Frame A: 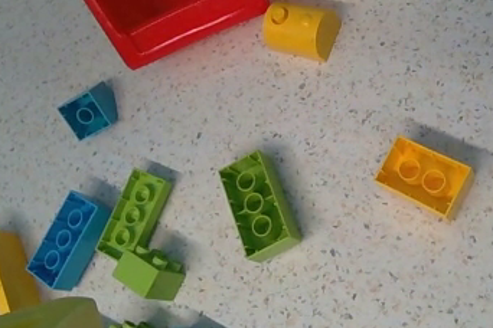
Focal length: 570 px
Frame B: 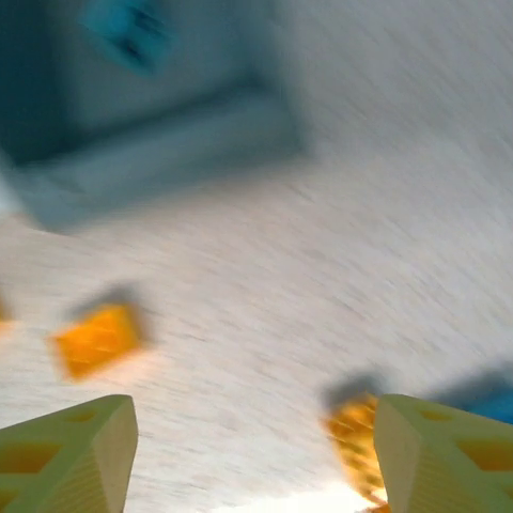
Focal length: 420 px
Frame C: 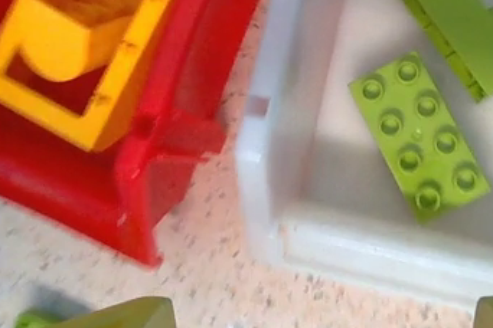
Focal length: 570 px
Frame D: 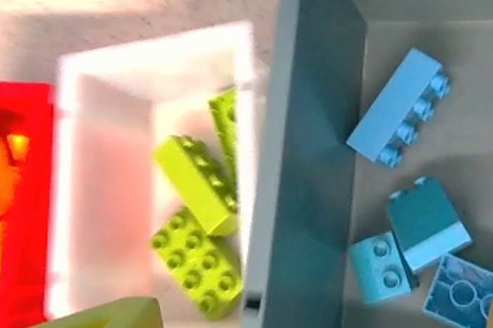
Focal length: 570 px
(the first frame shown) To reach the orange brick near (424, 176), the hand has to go right.
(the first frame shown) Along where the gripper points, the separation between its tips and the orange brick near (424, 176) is 206 millimetres.
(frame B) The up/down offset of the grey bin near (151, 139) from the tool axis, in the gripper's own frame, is 36 millimetres up.
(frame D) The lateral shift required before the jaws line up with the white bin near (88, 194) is 130 millimetres to the left.
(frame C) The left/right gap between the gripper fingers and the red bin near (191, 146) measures 50 millimetres to the left.
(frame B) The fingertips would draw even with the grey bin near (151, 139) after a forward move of 136 millimetres.
